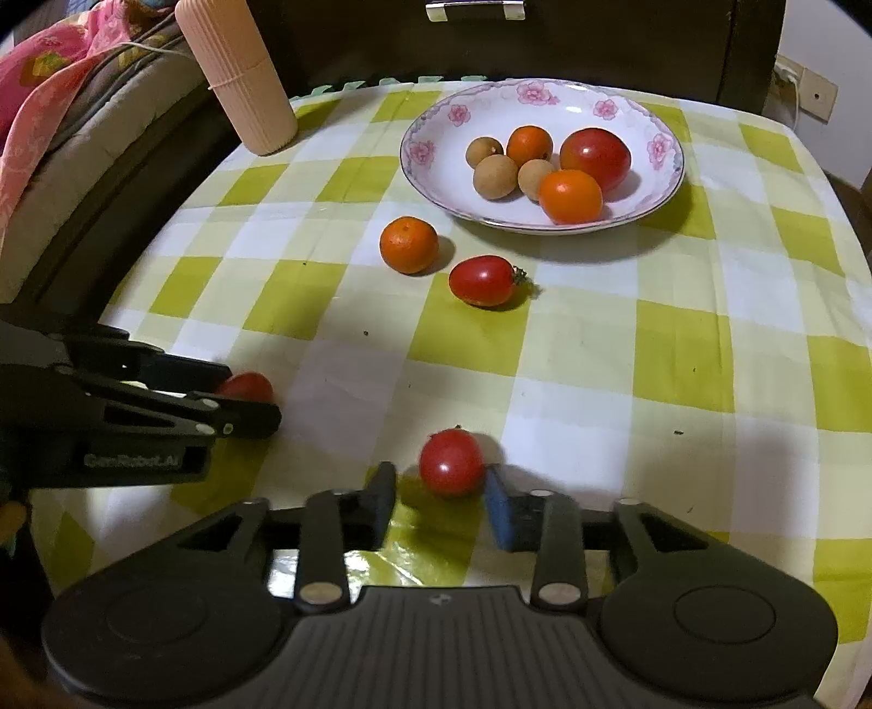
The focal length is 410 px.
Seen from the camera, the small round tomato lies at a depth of fourteen centimetres.
